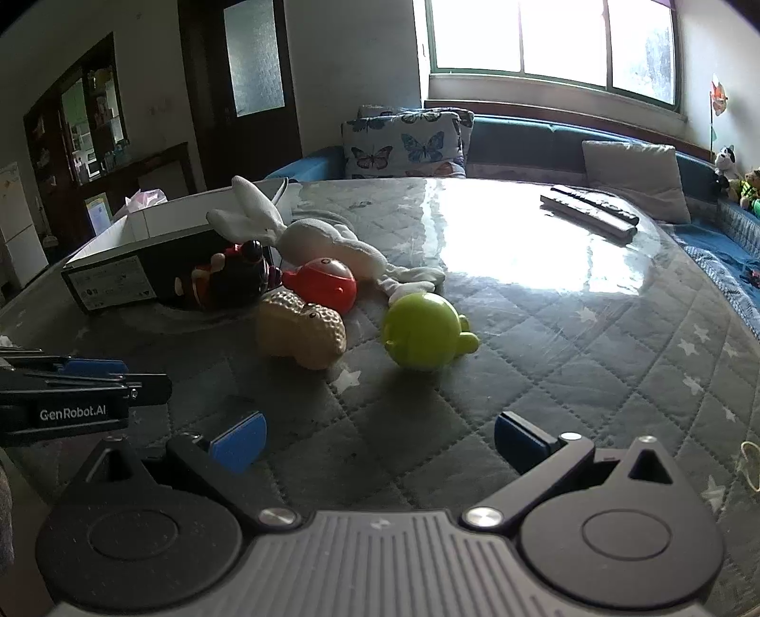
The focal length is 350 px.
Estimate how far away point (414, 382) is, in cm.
22.2
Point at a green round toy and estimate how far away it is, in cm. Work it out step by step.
Pixel: (421, 330)
Edges: (407, 294), (444, 367)
Apparent span = √((444 - 407)² + (367 - 294)²) = 82 px
Real span ≈ 4.9 cm
Depth = focal length × real span / apparent span = 350 × 4.9 / 82 = 20.9 cm
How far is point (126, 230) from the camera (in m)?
0.438
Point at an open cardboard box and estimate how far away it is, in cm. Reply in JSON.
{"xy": [114, 280], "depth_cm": 31.2}
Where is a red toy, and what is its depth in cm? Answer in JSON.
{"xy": [326, 284], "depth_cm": 24.9}
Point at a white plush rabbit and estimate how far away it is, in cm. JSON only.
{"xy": [328, 245], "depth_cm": 30.3}
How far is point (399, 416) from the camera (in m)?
0.201
